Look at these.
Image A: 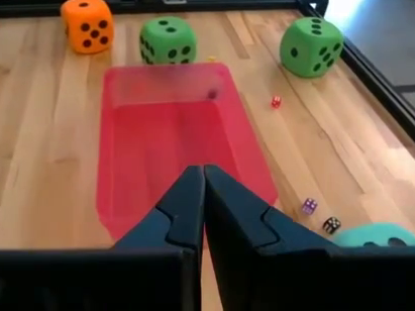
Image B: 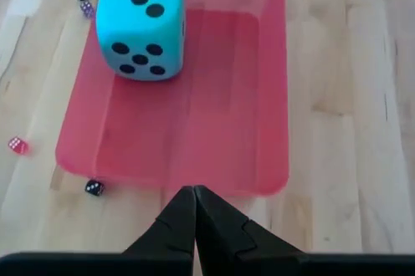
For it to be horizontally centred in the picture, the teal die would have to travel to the right.
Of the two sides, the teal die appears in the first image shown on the right.
